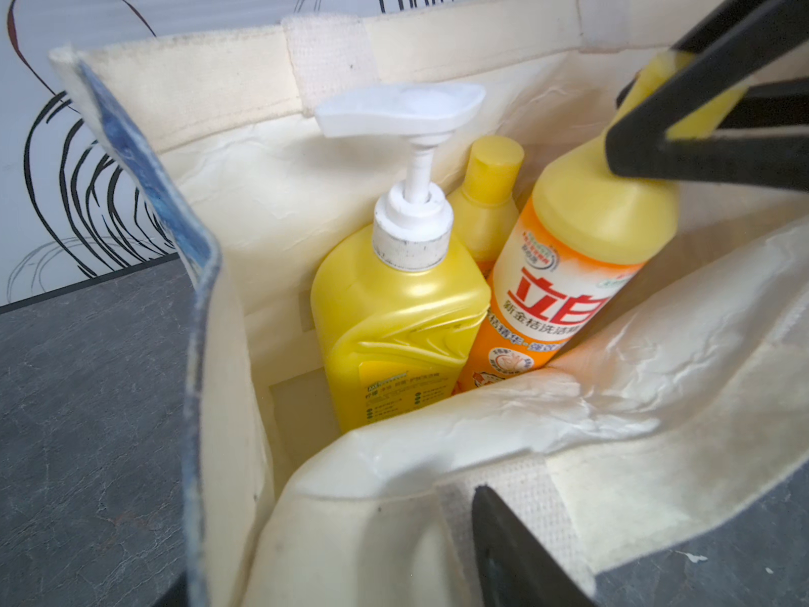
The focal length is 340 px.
<question>find the forward offset of the orange bottle located at (x=566, y=294) from the fingertips along the tool axis
A: 13.4 centimetres
B: 7.0 centimetres</question>
<answer>B</answer>
<question>What two moves in the plane perpendicular to the gripper's axis would put the TCP in line with the orange bottle located at (x=566, y=294)?
A: left: 8.4 centimetres and down: 2.7 centimetres
B: right: 8.4 centimetres and up: 2.7 centimetres
C: right: 8.4 centimetres and down: 2.7 centimetres
D: left: 8.4 centimetres and up: 2.7 centimetres</question>
<answer>B</answer>
